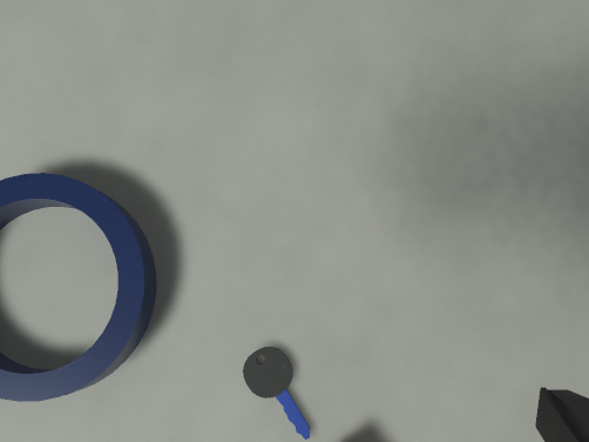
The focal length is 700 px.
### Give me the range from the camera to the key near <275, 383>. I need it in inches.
Roughly 12.4 in.

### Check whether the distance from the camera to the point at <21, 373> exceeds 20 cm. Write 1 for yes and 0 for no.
1

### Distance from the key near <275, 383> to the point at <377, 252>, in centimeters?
Roughly 7.5 cm.

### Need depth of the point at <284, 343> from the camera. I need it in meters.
Roughly 0.322 m.

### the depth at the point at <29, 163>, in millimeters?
Roughly 336 mm.

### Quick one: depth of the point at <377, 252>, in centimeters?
Roughly 32.6 cm.

